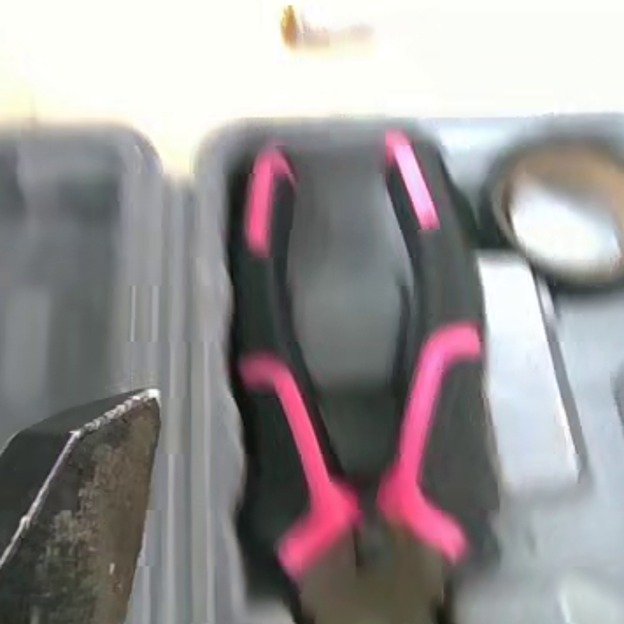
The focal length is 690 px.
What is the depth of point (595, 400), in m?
0.151
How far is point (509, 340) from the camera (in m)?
0.156
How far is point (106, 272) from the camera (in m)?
0.165
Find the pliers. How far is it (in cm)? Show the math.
Location: (370, 496)
Endpoints: (249, 466), (494, 457)
Span in pixels = sqrt((494 - 249)^2 + (466 - 457)^2) = 245 px
Real span ≈ 4.7 cm
Distance from the camera = focal length * real span / span in pixels = 690 * 4.7 / 245 = 13.2 cm
